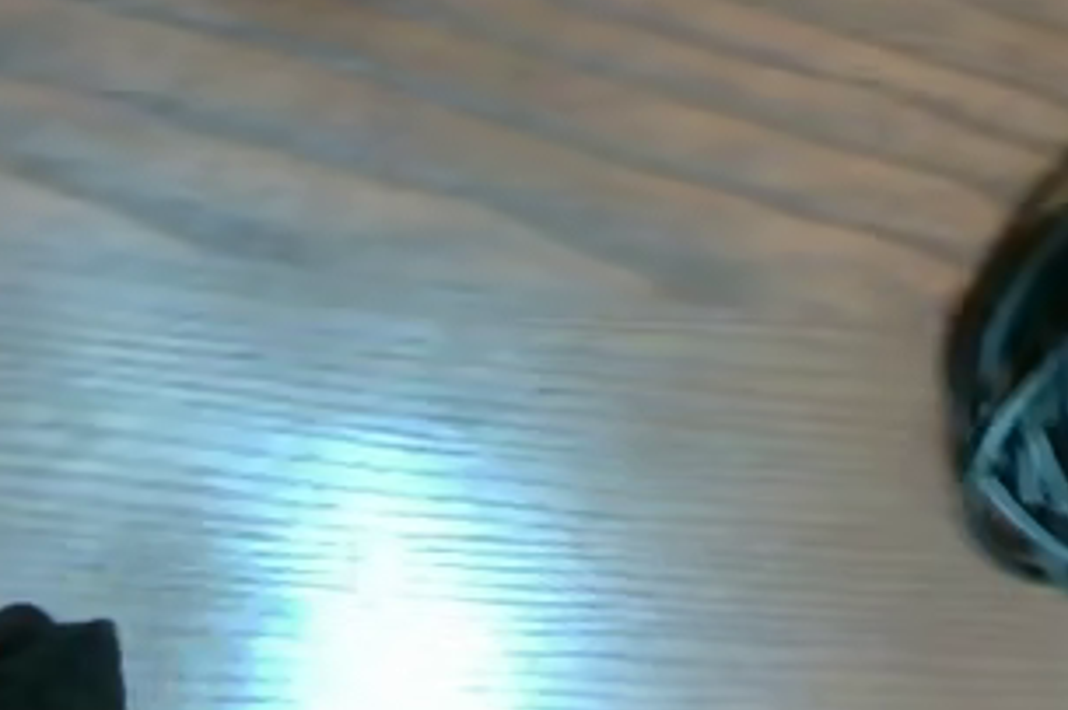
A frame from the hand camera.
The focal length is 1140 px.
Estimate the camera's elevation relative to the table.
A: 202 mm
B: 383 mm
A
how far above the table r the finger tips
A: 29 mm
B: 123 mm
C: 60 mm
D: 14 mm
B
